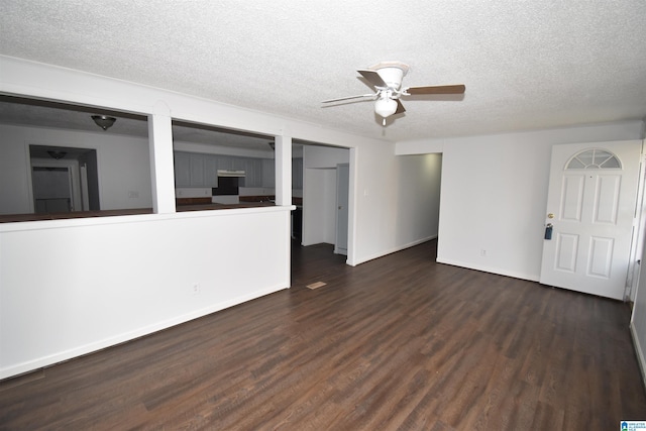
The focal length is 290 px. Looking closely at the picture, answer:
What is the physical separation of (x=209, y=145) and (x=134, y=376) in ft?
17.1

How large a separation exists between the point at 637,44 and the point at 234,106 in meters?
3.36

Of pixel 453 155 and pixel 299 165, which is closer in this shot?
pixel 453 155

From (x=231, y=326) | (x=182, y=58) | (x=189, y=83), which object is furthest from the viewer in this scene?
(x=231, y=326)

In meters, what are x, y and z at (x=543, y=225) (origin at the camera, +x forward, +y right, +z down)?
(4.54, 3.48, 0.16)

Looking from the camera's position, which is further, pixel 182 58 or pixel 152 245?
pixel 152 245

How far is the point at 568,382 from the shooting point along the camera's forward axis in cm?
232

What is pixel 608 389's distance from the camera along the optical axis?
2238mm

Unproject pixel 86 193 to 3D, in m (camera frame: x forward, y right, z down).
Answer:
(6.79, -5.60, -0.52)

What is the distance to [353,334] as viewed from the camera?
3.00 m

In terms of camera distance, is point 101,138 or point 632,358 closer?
point 632,358

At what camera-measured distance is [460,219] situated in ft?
17.9

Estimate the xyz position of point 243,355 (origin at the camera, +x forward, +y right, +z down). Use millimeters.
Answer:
(2602, -717, 1270)

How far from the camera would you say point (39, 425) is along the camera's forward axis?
1827 millimetres

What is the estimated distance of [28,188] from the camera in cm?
427

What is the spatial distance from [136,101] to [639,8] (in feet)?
11.5

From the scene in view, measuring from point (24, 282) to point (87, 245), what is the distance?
47 centimetres

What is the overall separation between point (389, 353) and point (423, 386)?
1.49ft

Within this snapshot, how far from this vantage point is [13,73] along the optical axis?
212cm

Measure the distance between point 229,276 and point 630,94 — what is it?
450 cm

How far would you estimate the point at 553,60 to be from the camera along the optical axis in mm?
1958

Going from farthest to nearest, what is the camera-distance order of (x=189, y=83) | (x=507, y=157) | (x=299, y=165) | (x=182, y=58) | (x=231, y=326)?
(x=299, y=165)
(x=507, y=157)
(x=231, y=326)
(x=189, y=83)
(x=182, y=58)

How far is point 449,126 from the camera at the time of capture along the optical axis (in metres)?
4.29
